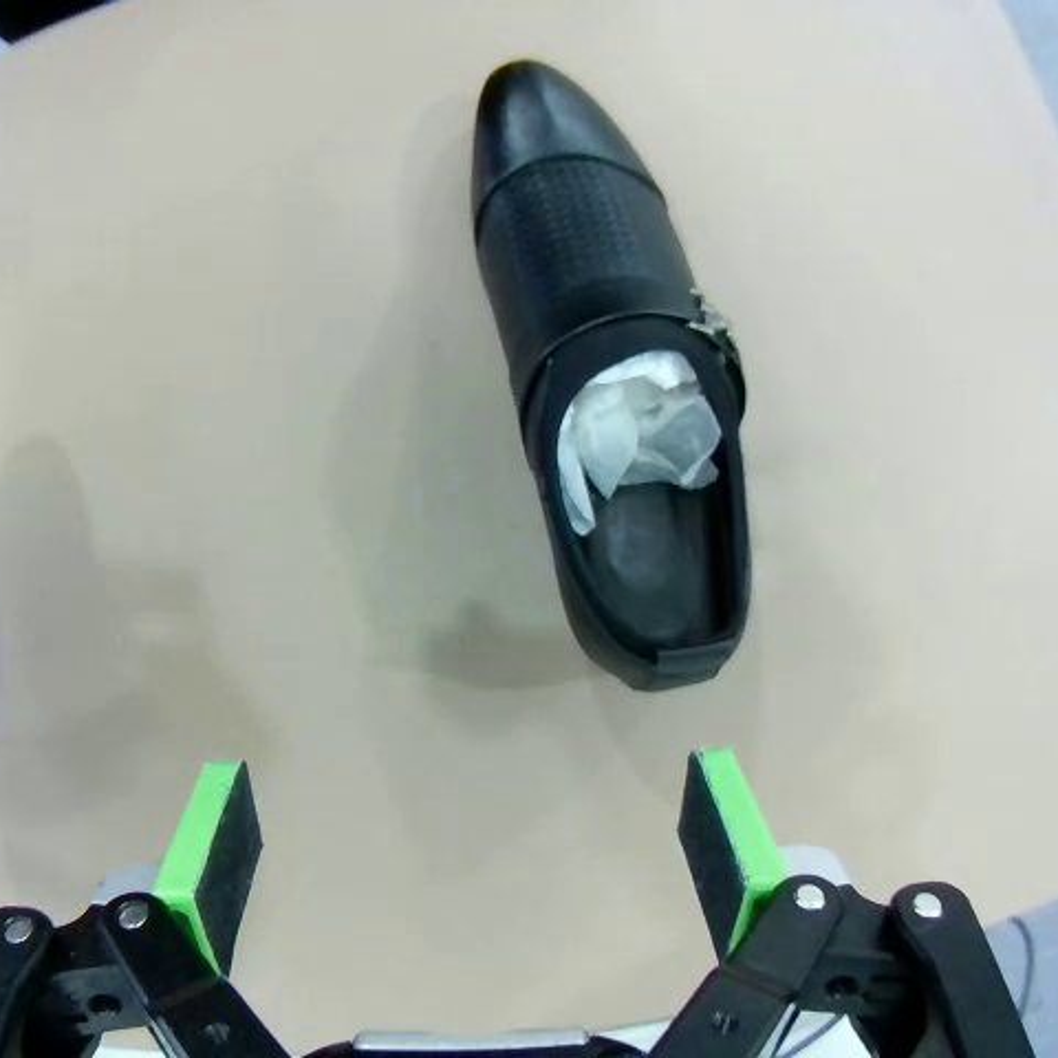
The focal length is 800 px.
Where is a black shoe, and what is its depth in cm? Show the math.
Location: (587, 281)
Edges: (514, 394), (730, 341)
Span in the image = √((730 - 514)² + (394 - 341)²) = 222 px
Physical span ≈ 7.8 cm
Distance from the camera = focal length · physical span / span in the image = 800 · 7.8 / 222 = 28.1 cm
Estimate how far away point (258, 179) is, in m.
0.353
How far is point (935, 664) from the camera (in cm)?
33.3
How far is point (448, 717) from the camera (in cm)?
34.9
